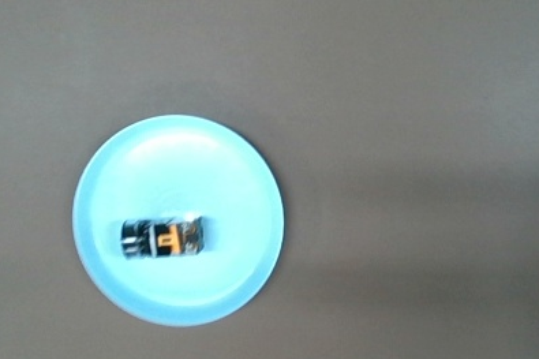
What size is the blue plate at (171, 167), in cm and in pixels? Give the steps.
Physical span ≈ 18.5 cm
Edge pixels: (73, 221), (283, 221)
Span in the image = 283 − 73 = 210 px
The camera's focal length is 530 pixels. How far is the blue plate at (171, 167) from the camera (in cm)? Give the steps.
Distance from the camera = focal length × physical span ÷ span in the image = 530 × 18.5 ÷ 210 = 46.7 cm
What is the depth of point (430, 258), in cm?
47.4
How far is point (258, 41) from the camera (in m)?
0.45
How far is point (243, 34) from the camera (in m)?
0.45
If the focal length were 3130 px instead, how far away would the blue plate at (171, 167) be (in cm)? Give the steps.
Distance from the camera = focal length × physical span ÷ span in the image = 3130 × 18.5 ÷ 210 = 275.7 cm
